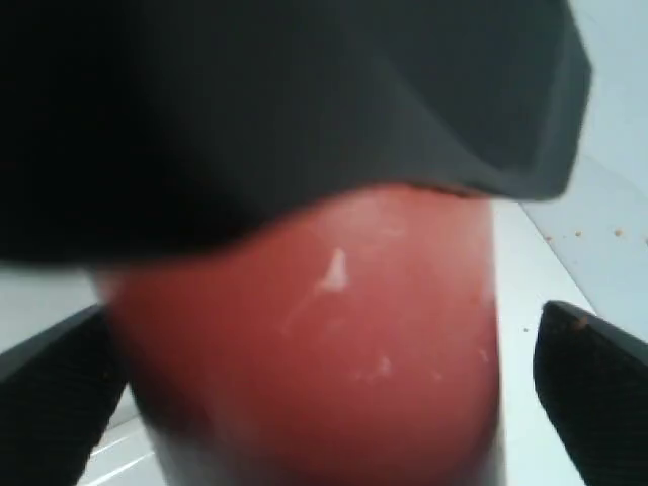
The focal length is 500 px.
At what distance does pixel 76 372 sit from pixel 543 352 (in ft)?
0.334

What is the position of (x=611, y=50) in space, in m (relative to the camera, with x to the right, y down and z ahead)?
(0.191, -0.115, 0.334)

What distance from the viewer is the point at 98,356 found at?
0.108 metres

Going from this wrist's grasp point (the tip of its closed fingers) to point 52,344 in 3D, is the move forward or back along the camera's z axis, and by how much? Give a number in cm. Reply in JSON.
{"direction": "back", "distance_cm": 2.7}

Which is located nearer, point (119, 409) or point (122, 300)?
point (122, 300)

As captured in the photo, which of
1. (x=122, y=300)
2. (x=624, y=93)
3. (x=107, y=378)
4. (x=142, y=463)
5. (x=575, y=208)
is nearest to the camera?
(x=122, y=300)

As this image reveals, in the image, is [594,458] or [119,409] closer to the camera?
[594,458]

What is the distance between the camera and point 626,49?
324 mm

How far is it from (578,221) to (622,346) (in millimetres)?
342

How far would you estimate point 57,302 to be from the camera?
279 millimetres

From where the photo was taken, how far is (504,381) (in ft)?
1.202

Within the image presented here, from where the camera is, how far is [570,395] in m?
0.106

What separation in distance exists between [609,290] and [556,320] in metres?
0.333

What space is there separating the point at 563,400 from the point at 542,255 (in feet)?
1.176

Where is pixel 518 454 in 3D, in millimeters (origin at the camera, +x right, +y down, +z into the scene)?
(131, 155, 338)

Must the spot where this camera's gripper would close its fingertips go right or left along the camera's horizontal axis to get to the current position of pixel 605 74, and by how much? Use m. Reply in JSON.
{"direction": "right", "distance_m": 0.190}

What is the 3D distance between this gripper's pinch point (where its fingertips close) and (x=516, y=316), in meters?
0.327

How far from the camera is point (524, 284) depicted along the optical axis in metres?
0.429

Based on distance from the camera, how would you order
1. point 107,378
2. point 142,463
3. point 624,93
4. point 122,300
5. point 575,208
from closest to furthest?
point 122,300 < point 107,378 < point 142,463 < point 624,93 < point 575,208

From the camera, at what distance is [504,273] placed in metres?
0.428

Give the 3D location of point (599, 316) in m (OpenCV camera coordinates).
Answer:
(0.224, 0.076, 0.407)

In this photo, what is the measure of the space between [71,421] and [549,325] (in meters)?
0.103

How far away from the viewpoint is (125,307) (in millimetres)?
87

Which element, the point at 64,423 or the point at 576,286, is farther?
the point at 576,286

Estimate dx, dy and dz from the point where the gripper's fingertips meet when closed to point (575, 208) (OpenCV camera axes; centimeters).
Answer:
(19.9, -4.5, 28.0)

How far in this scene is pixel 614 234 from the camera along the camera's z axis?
0.380 meters
